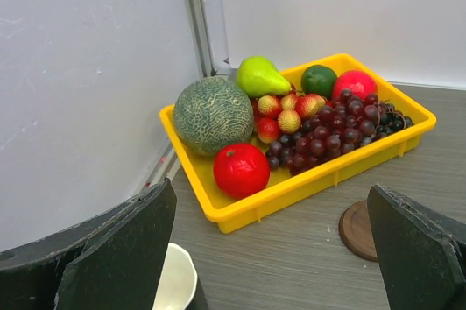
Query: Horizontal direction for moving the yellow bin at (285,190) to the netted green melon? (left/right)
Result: left
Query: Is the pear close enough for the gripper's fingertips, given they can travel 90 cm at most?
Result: yep
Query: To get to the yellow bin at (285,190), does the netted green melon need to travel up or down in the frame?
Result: down
